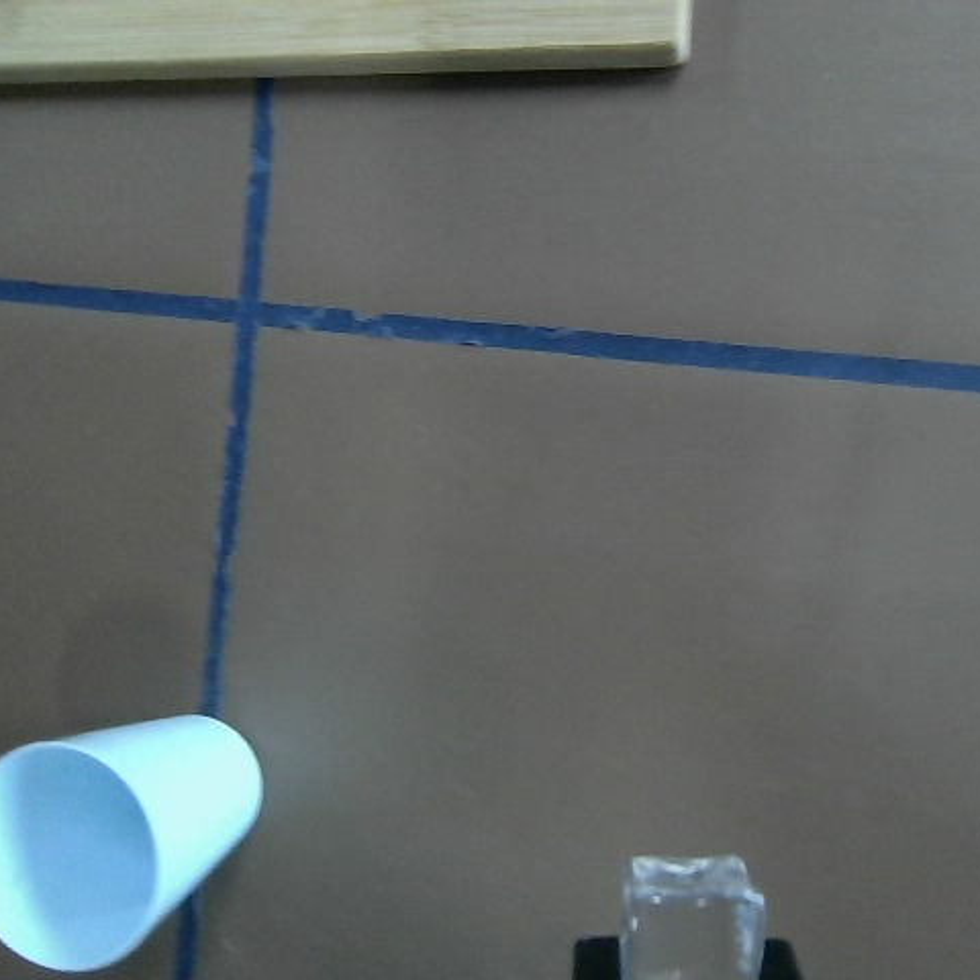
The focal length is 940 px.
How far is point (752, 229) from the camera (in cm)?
35.6
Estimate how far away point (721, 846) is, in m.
0.360
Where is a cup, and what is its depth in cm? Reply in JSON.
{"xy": [90, 831], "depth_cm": 37.3}
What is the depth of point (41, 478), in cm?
41.0
